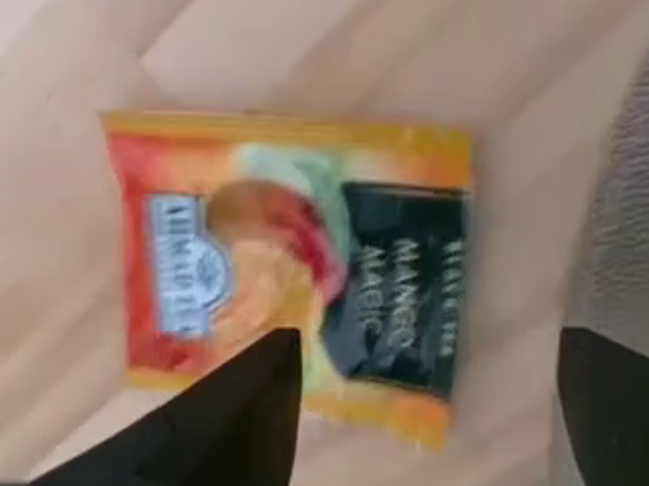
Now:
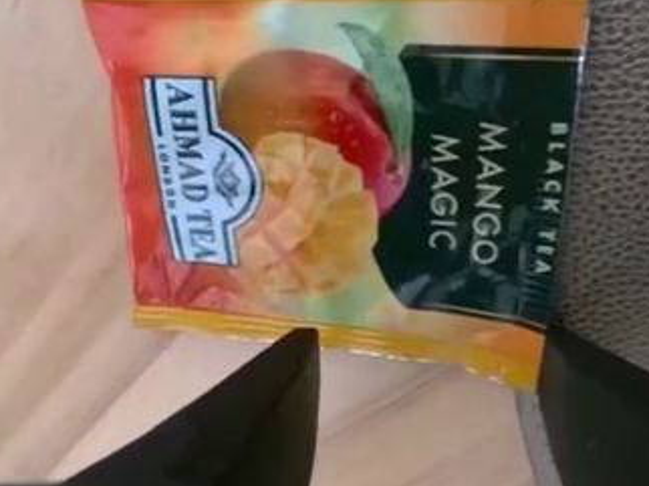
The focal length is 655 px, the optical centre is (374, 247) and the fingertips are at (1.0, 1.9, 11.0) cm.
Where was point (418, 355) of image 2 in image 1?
[351, 416]
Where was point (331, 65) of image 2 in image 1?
[289, 194]
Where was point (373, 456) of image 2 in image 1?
out of view
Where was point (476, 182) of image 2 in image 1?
[396, 283]
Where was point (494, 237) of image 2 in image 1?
[411, 326]
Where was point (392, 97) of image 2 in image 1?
[334, 219]
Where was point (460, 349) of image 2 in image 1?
[383, 414]
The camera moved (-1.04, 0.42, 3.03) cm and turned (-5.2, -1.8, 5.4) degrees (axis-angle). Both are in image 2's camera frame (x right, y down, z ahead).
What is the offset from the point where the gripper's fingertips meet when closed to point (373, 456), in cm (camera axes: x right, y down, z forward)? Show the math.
Match in image 1: out of view, so can't triangulate
Estimated depth ≈ 12.6 cm
Right of the camera = (x − centre x) × depth ÷ focal length = (373 − 374) × 12.6 ÷ 655 = 0.0 cm
Down from the camera = (y − centre y) × depth ÷ focal length = (456 − 247) × 12.6 ÷ 655 = 4.0 cm
From the fingertips = (right, down, depth) − fingertips = (0.0, 4.0, 12.6) − (1.0, 1.9, 11.0) = (-1.0, 2.1, 1.6) cm
Is that point where the fingertips would close? no
